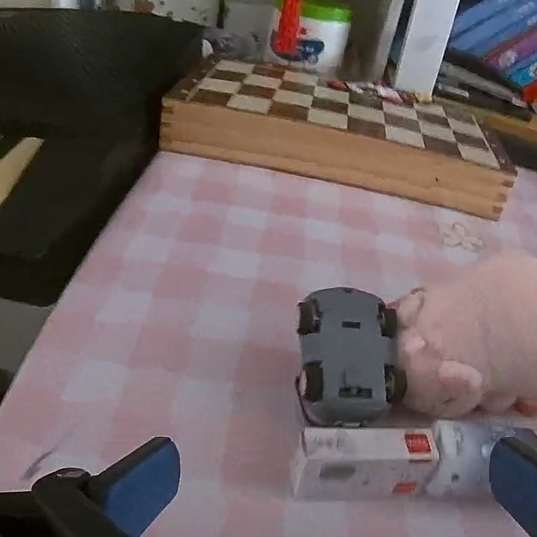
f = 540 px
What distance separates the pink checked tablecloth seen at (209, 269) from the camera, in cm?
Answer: Approximately 30.8 centimeters.
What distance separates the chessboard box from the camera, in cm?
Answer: Approximately 38.8 centimeters.
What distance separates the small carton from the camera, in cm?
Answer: Approximately 20.3 centimeters.
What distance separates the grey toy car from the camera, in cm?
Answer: Approximately 22.2 centimeters.
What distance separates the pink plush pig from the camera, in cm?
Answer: Approximately 22.9 centimeters.
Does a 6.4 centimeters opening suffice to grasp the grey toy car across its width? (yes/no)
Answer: Yes.
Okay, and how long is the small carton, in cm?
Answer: Approximately 5.8 centimeters.
